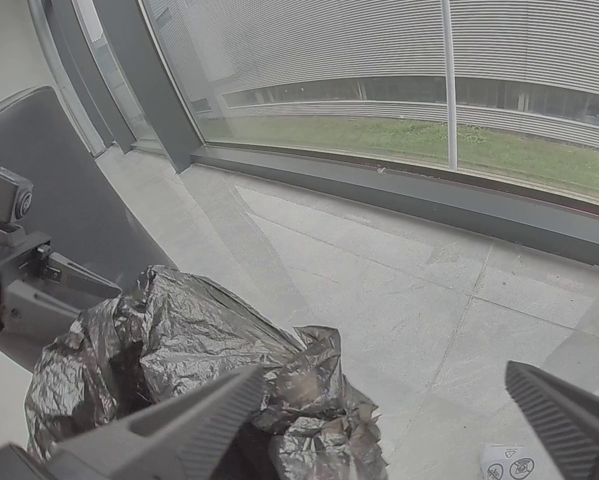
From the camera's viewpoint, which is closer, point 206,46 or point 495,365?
point 495,365

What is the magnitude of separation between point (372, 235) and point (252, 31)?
543 mm

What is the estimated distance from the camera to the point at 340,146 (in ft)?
2.036

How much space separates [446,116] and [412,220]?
0.200m

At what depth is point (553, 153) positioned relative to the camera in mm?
280

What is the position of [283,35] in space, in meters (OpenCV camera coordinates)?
(-0.057, -0.425, 0.501)

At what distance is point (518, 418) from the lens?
203 mm

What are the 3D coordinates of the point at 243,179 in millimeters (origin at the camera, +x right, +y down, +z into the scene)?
(-177, -185, 852)

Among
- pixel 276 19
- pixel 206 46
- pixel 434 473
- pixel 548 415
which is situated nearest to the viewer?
pixel 548 415

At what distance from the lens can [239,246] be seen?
61.8 centimetres

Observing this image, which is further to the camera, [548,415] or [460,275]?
[460,275]

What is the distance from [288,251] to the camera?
54.3 cm

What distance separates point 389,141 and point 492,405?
1.598ft

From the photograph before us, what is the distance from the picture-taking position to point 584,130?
0.731 ft

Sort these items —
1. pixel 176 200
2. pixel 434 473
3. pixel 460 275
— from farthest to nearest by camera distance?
1. pixel 176 200
2. pixel 460 275
3. pixel 434 473

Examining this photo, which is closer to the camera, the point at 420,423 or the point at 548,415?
the point at 548,415

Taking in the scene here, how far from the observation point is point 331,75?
1.620 ft

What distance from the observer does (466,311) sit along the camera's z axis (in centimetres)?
31.7

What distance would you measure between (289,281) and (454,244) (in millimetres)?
293

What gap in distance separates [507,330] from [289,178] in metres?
0.588

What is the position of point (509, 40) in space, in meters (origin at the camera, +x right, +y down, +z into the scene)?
(0.259, -0.274, 0.234)

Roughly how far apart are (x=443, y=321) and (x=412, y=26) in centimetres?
44.4

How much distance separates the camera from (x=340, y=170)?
0.598m
